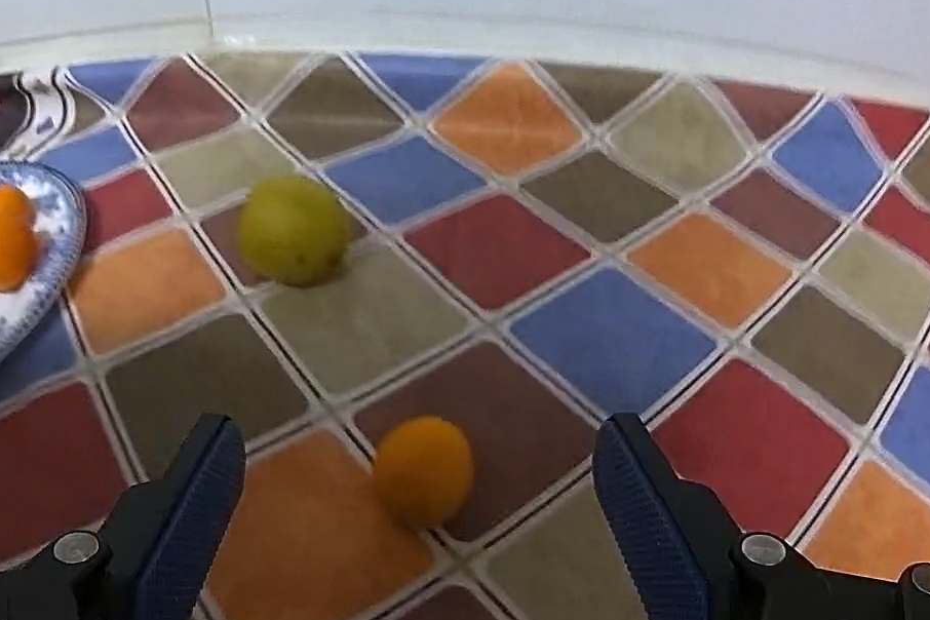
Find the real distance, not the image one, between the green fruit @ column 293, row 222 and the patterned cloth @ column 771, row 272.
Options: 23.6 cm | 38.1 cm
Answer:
23.6 cm
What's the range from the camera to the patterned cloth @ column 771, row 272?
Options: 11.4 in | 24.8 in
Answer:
11.4 in
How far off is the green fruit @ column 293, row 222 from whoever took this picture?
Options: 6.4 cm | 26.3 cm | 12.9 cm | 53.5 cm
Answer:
26.3 cm
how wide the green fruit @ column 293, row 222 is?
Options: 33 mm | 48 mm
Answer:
48 mm
